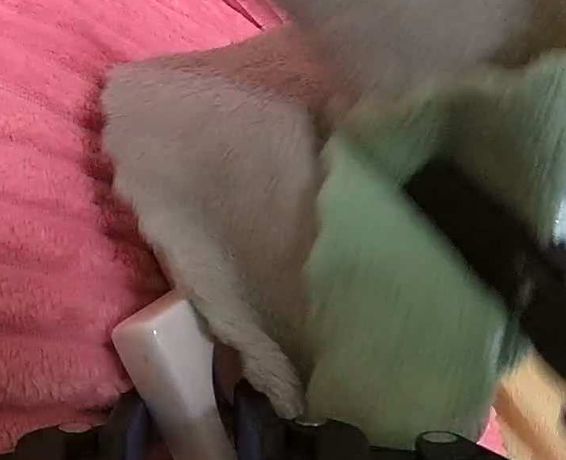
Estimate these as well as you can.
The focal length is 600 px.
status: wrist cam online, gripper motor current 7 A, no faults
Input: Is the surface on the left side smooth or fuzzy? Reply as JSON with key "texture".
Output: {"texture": "fuzzy"}
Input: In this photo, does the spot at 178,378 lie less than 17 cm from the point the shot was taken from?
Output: Yes.
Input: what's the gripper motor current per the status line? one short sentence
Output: The gripper motor current is 7 A.
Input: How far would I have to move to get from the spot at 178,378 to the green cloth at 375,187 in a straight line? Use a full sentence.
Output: The real-world distance between the spot at 178,378 and the green cloth at 375,187 is approximately 6.1 cm.
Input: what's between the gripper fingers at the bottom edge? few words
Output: a glossy, pale block-like object
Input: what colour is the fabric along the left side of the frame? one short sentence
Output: It's pink.
